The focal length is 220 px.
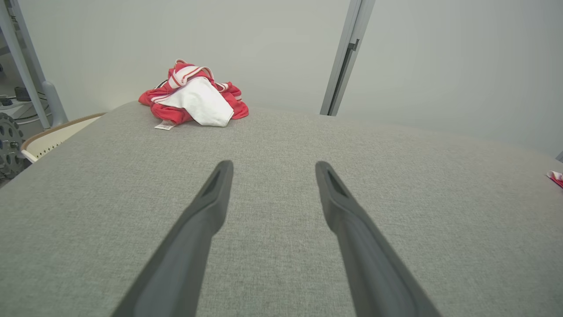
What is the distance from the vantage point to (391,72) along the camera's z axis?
2.288 ft

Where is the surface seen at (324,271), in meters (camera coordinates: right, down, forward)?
(0.039, 0.105, 0.187)

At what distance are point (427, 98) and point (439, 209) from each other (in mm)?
631

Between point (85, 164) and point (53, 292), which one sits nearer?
point (53, 292)

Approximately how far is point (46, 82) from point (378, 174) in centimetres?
109.0

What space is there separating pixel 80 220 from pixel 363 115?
0.795 meters

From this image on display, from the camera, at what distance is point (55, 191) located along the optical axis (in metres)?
0.221

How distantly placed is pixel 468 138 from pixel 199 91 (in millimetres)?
596

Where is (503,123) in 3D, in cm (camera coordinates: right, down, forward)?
(84.9, -10.9, 77.6)

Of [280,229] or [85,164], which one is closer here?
[280,229]

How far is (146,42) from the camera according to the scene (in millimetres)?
656

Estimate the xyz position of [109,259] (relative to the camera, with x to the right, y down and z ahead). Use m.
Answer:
(-0.142, 0.090, 0.173)

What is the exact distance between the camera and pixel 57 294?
0.149 metres

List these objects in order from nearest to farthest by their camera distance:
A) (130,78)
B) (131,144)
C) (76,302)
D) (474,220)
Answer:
(76,302) → (474,220) → (131,144) → (130,78)

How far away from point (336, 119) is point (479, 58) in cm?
59.0

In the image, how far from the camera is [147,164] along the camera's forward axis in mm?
267

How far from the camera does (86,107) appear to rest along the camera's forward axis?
786 millimetres

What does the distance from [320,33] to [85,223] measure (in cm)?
68.6

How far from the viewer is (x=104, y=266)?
169 millimetres

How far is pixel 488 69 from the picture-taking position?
2.216ft

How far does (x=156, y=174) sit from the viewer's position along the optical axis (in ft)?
0.830

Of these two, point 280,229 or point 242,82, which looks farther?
point 242,82

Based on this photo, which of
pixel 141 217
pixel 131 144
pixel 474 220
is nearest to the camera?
pixel 141 217
